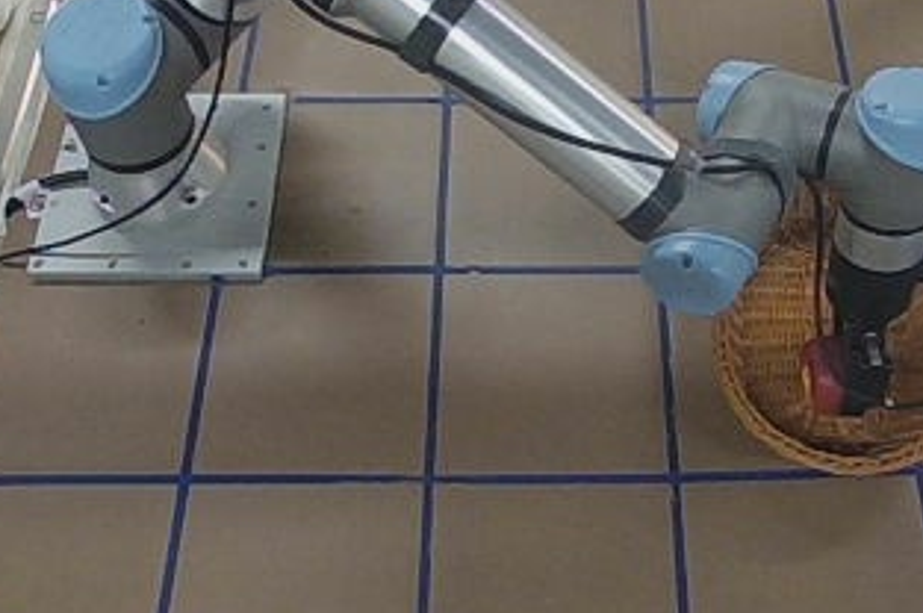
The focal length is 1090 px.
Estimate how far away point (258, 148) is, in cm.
125.4
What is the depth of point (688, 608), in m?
1.00
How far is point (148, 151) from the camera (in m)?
1.10
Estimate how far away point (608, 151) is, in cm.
75.9
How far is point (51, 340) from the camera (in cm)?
114.5
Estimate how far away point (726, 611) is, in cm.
100.1
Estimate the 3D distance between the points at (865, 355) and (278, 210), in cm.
66.3
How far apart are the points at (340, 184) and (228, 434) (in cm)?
32.4
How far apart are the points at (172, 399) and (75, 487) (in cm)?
12.4
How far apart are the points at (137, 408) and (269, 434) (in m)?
0.14
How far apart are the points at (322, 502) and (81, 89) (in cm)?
45.1
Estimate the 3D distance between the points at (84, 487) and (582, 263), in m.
0.55
